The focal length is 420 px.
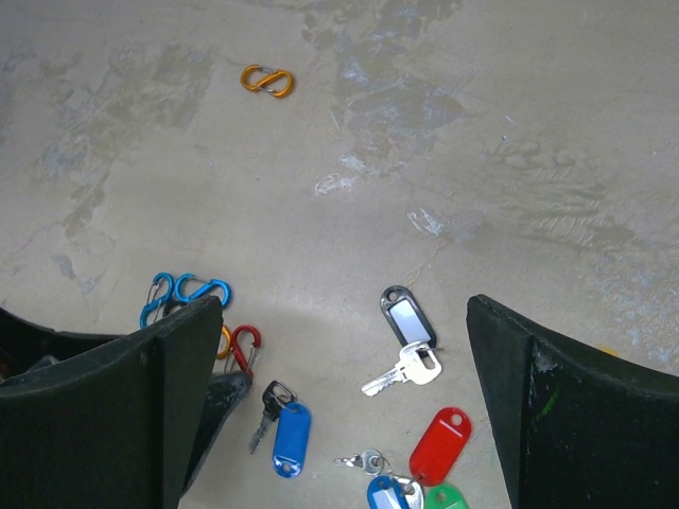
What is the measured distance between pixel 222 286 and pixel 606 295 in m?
0.255

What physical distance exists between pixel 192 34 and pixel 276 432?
35.8cm

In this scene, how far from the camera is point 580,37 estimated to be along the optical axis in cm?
25.8

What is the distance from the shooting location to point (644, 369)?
83 millimetres

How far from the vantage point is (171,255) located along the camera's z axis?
345mm

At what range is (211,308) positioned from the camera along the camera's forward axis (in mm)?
139

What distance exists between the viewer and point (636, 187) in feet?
0.760

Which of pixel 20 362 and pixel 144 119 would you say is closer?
pixel 20 362

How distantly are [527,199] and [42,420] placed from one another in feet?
0.829

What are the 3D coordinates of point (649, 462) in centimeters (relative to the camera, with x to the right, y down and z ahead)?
(4.5, 3.0, 6.1)

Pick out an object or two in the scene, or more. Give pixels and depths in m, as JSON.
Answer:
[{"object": "red tag", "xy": [440, 446], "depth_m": 0.241}, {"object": "black-and-white tagged key", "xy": [405, 319], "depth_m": 0.263}, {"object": "lone orange S-clip", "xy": [266, 81], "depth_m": 0.339}, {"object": "blue-tagged key", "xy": [288, 435], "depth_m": 0.274}]

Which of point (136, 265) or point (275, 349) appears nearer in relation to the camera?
point (275, 349)

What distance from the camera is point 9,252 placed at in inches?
16.69

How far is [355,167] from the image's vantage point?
0.298m

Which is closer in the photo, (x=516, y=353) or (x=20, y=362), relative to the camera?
(x=516, y=353)

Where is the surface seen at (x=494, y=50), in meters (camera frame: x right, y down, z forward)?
(0.099, -0.141, 0.277)

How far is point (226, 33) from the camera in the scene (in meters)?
0.370

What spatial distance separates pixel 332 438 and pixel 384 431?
0.036 m
